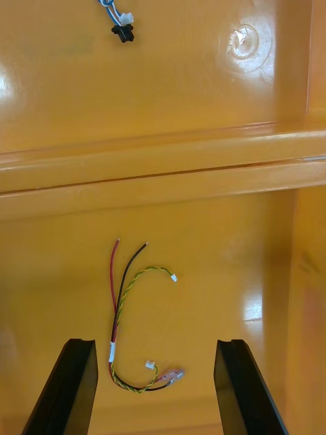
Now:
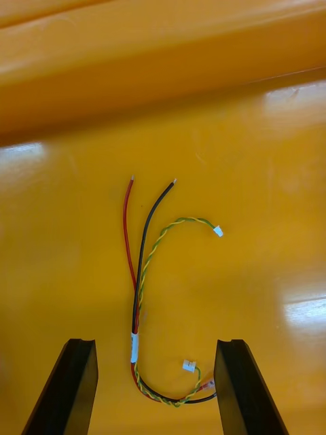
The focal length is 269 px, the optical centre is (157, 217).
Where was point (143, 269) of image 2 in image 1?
[121, 299]
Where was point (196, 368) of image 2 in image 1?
[155, 366]
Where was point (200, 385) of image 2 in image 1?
[156, 378]
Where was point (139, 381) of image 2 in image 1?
[114, 375]
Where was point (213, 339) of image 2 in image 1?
[168, 347]
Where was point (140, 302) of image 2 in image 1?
[118, 321]
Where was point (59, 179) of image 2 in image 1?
[66, 237]
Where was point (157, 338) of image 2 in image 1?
[128, 345]
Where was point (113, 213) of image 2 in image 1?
[103, 261]
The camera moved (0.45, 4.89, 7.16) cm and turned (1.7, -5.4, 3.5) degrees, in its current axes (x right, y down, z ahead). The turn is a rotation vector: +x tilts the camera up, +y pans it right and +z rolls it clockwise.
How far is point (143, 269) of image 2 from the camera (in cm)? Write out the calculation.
Same point in image 1: (121, 299)
Lens distortion: small
Corrected for the turn = (121, 299) rotated by (-1.7, 5.4, -3.5) degrees = (152, 308)
Disparity in y = 308 − 269 = 39 px
Pixels from centre = 308 − 217 = 91 px
Depth = (focal length × move down − pixels from centre × move ahead) ÷ disparity = (269 × 4.89 − 91 × 7.16) ÷ 39 = (1315.41 − 651.56) ÷ 39 = 663.85 ÷ 39 = 17.0 cm
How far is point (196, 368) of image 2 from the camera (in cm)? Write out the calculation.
Same point in image 1: (155, 366)
Lens distortion: small
Corrected for the turn = (155, 366) rotated by (-1.7, 5.4, -3.5) degrees = (190, 377)
Disparity in y = 377 − 368 = 9 px, too small to triangulate
Depth ≈ 18.9 cm
